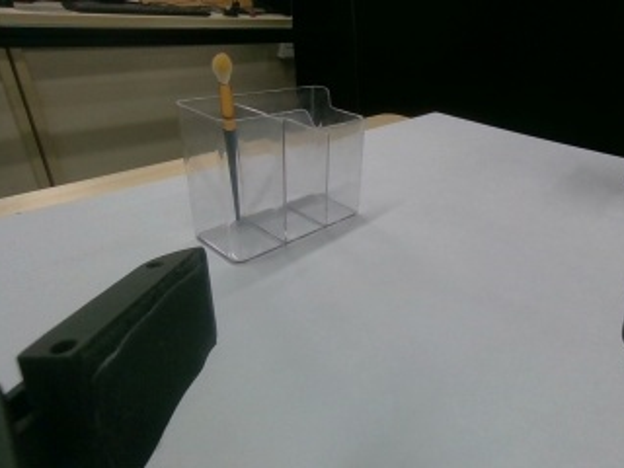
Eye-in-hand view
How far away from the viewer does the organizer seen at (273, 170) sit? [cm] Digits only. 28.4
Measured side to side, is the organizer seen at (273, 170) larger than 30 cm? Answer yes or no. no
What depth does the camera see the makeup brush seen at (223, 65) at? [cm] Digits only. 21.6
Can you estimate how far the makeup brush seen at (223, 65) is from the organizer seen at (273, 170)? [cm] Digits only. 8.2
